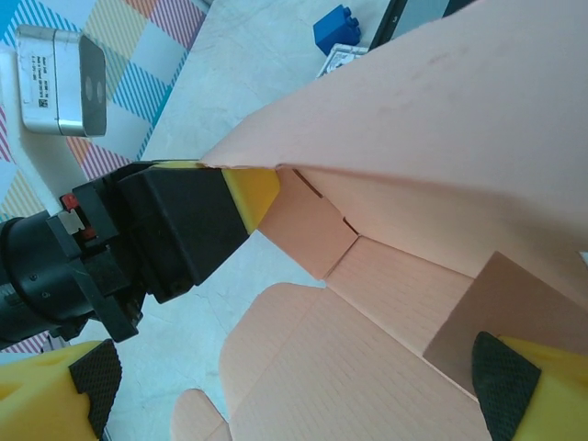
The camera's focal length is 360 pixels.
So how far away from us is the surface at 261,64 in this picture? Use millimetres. About 515mm from the camera.
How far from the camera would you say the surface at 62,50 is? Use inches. The camera is 5.7in from the surface at 62,50.
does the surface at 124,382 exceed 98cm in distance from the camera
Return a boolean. false
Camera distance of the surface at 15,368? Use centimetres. 7.3cm, roughly.
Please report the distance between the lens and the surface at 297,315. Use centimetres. Looks like 21.6cm.
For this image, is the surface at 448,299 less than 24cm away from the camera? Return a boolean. true
